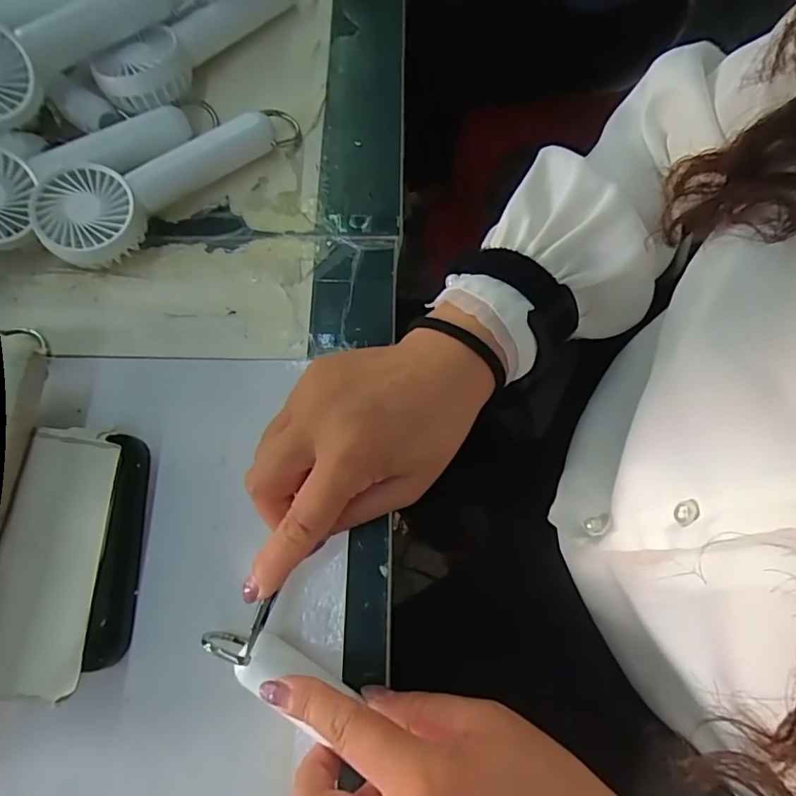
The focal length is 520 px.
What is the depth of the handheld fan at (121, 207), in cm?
31.3
